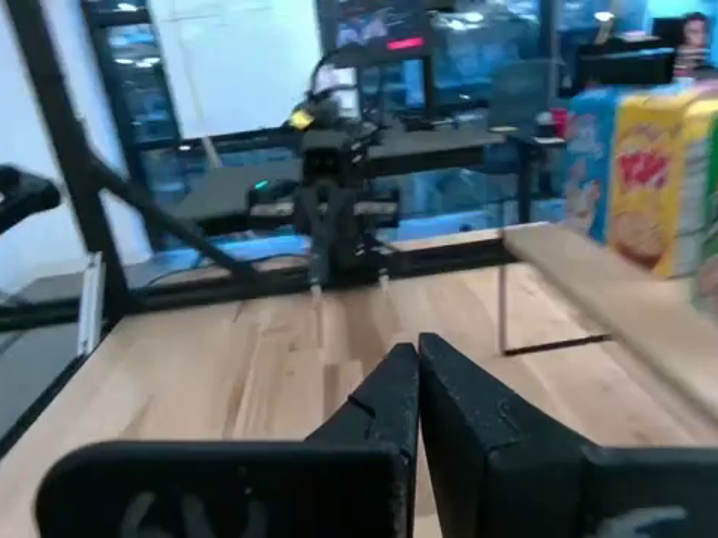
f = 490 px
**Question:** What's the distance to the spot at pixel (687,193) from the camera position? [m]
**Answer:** 0.32m

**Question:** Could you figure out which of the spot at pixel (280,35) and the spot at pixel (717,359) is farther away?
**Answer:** the spot at pixel (280,35)

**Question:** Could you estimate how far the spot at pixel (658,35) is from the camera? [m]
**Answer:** 1.98m

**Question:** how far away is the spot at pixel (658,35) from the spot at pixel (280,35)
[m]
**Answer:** 2.15m

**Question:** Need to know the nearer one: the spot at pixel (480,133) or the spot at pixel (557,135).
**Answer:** the spot at pixel (480,133)

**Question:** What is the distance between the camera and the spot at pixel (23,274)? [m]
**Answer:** 3.28m

